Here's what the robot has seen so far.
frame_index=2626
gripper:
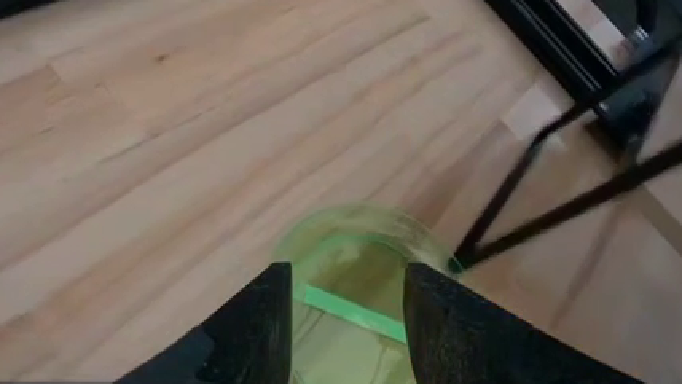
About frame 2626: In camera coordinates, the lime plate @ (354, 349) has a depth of 12 inches.
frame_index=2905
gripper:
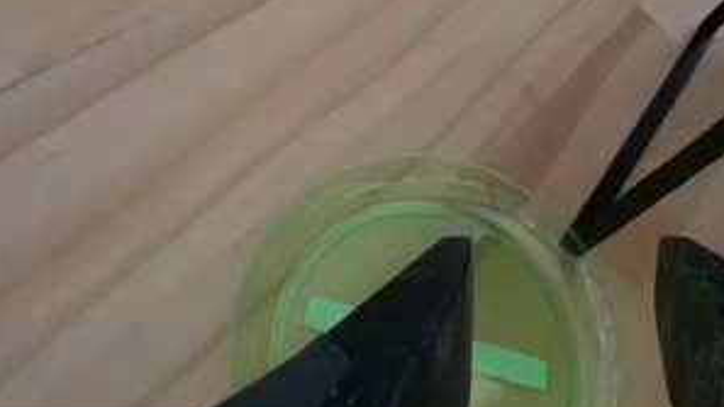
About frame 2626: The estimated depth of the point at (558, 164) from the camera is 19 inches.
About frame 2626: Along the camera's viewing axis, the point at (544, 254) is 17 inches out.
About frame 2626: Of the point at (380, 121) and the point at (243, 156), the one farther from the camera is the point at (380, 121).
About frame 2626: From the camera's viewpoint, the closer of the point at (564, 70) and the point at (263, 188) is the point at (263, 188).
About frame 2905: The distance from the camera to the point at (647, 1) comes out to 17 inches.
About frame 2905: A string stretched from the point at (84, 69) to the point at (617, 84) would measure 10 inches.
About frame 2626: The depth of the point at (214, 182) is 13 inches.
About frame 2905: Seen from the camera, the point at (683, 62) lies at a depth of 17 inches.
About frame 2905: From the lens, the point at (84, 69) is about 12 inches away.
